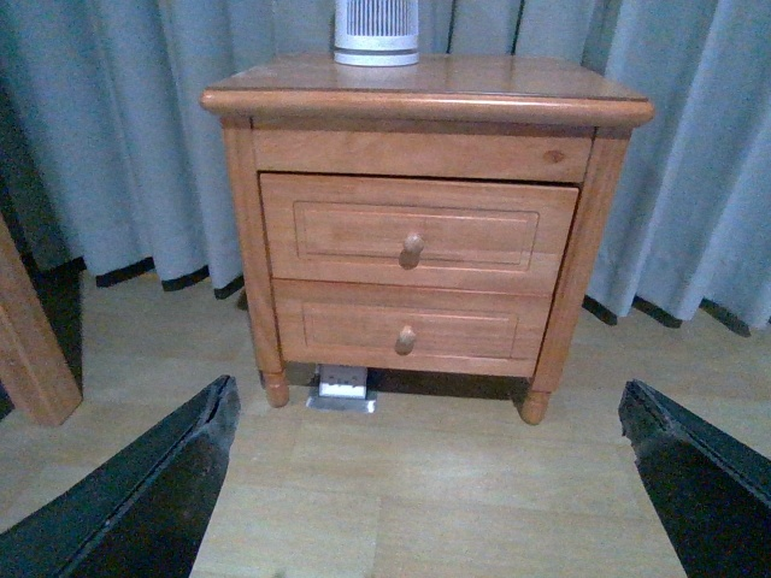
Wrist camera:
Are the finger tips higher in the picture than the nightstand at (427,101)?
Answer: No.
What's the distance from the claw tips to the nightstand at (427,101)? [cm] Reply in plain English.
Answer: Around 41.8 centimeters, I'd say.
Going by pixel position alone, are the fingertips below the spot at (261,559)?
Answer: No.
